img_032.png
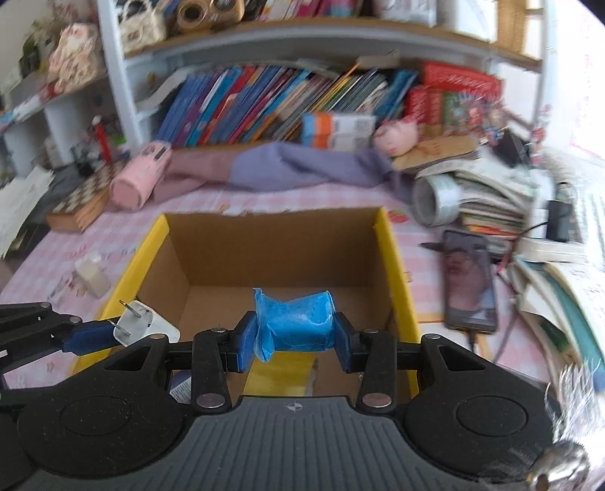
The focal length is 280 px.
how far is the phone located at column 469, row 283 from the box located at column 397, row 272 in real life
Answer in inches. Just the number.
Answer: 7.2
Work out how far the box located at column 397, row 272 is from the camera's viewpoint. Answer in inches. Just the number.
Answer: 8.3
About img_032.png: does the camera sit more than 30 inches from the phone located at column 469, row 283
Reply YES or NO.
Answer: NO.
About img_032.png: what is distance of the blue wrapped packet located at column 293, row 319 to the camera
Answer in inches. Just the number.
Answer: 5.2
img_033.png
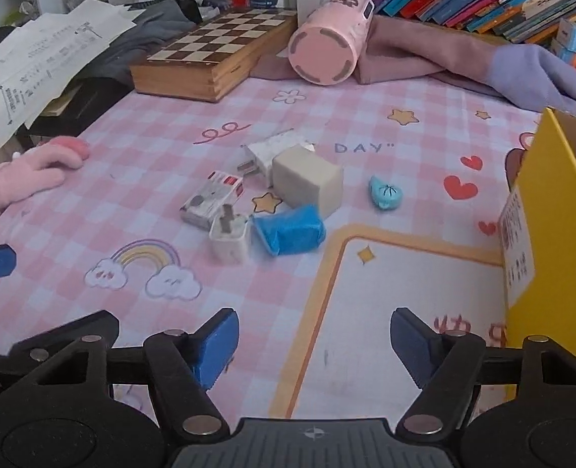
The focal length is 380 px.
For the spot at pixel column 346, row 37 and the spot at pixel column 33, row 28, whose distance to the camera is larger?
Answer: spot at pixel column 33, row 28
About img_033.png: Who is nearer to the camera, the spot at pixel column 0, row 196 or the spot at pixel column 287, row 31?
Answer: spot at pixel column 0, row 196
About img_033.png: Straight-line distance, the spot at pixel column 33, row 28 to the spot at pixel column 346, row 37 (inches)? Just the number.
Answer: 27.3
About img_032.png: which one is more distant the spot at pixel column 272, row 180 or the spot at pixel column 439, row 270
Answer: spot at pixel column 272, row 180
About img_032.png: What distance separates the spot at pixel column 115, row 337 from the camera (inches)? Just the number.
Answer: 5.3
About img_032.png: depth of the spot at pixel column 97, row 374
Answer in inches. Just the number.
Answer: 2.2
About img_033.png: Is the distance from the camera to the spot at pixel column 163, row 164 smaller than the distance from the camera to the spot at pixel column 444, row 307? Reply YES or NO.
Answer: NO.
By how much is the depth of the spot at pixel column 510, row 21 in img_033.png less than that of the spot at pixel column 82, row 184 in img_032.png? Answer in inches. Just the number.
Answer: 3.9
